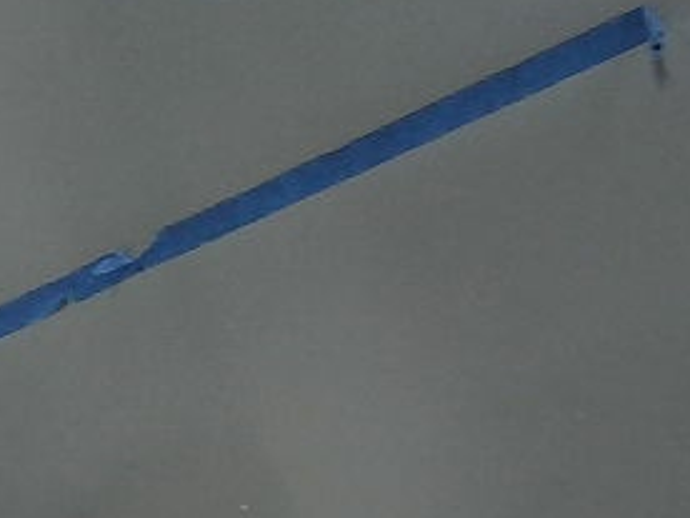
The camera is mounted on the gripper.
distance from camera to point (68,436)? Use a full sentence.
The z-distance from the camera to point (68,436) is 35.7 cm.

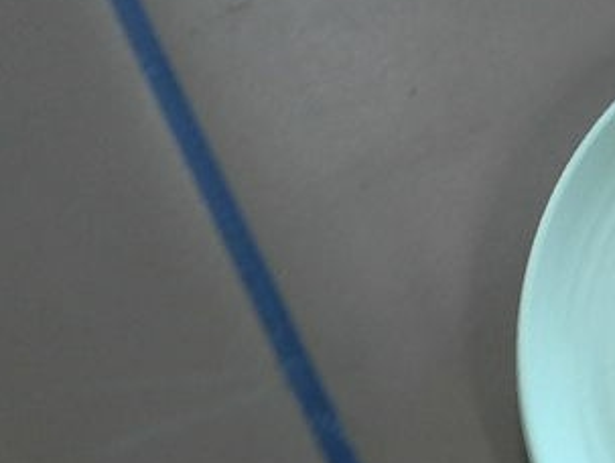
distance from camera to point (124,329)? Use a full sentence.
The z-distance from the camera to point (124,329) is 32.5 cm.

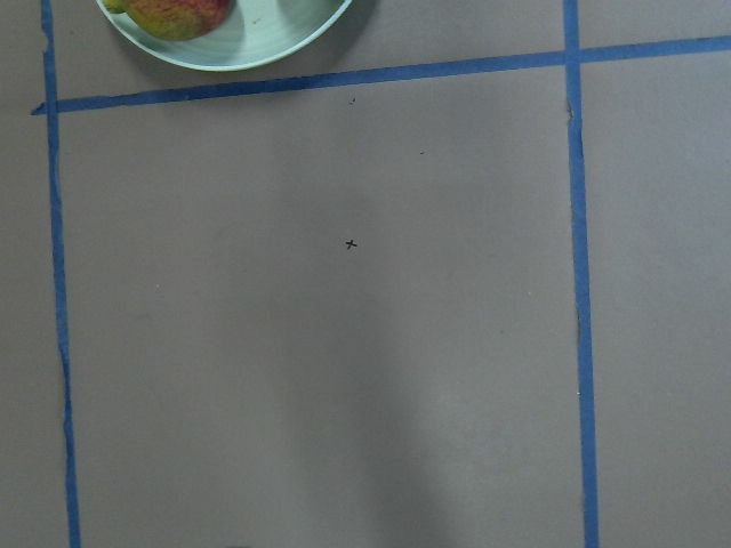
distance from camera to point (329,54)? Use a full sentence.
The z-distance from the camera to point (329,54) is 39.8 cm.

